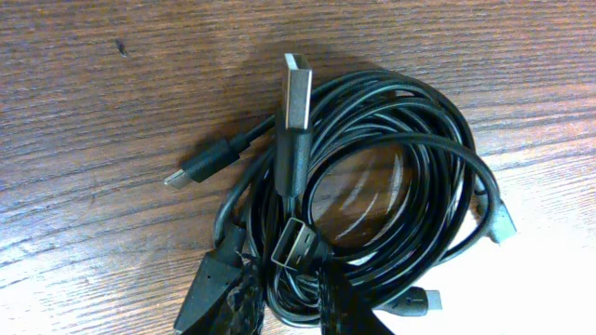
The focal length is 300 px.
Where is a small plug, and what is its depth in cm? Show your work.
Location: (419, 301)
Edges: (409, 288), (409, 315)
Size in pixels = 315 - 288 = 27 px
Physical size ~ 1.0 cm
Distance = focal length * physical size / size in pixels = 300 * 1.0 / 27 = 11.1 cm
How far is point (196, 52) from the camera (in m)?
0.091
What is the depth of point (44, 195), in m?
0.089
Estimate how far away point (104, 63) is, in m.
0.085
